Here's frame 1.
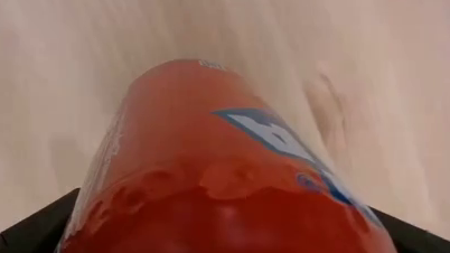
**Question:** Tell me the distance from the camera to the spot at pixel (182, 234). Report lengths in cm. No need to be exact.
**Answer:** 5

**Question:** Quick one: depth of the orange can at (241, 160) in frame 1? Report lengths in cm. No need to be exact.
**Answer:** 6

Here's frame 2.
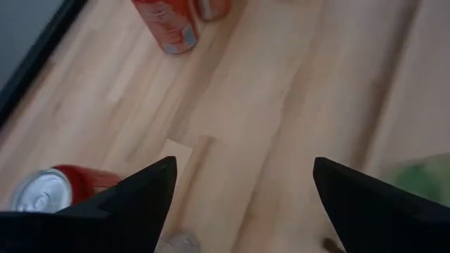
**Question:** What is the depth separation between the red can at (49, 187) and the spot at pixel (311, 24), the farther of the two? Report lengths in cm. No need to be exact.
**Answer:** 16

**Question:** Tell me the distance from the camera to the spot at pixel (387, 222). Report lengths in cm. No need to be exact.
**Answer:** 6

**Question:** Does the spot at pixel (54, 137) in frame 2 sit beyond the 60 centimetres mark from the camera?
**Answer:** nope

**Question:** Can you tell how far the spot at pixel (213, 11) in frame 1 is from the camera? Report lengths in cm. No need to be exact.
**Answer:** 15

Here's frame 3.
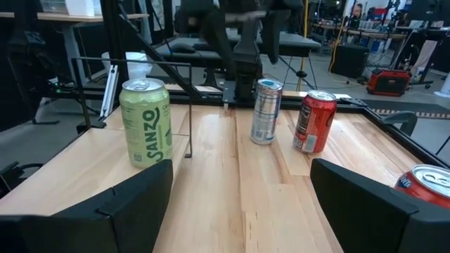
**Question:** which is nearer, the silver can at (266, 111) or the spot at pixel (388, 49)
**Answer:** silver can at (266, 111)

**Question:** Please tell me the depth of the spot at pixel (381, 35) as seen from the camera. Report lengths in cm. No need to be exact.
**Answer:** 385

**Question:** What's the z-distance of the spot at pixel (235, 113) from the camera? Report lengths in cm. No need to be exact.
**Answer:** 64

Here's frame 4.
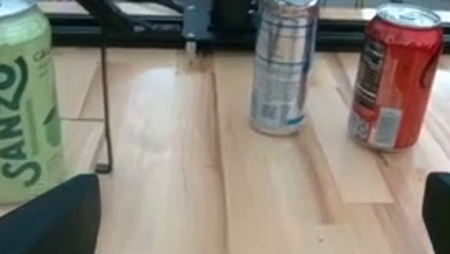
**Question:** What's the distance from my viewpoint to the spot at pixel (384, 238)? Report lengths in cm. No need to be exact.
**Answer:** 39

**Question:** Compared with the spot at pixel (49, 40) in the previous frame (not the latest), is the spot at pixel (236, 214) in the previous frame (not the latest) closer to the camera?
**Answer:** yep

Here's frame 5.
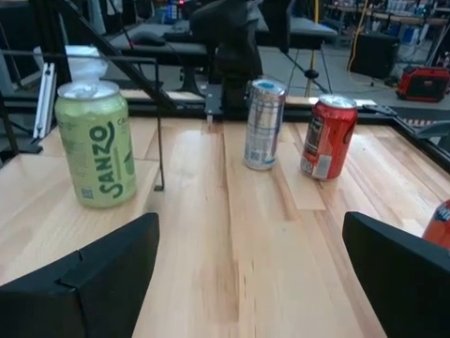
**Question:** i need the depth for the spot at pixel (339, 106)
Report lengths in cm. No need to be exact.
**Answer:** 42

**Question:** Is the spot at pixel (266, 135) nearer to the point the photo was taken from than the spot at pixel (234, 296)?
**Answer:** nope

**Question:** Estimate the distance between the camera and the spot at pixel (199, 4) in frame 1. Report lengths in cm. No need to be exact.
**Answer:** 14

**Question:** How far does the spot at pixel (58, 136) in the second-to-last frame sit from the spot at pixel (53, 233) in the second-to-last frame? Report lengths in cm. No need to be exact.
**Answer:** 28

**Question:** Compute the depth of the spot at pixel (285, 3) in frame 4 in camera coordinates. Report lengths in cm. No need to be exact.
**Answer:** 44

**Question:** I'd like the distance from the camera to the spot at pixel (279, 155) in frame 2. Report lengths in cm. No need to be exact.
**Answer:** 29

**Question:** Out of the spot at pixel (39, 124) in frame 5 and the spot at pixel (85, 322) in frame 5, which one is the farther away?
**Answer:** spot at pixel (39, 124) in frame 5

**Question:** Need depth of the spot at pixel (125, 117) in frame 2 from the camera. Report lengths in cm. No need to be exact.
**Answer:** 33

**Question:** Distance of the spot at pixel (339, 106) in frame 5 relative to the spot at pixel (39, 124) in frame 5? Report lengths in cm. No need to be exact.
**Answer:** 53

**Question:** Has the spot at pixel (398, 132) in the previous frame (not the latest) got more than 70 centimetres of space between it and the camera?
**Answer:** nope

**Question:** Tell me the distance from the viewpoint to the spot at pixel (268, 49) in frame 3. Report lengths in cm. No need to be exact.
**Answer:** 36

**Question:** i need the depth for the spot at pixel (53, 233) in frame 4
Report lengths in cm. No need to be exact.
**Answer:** 8

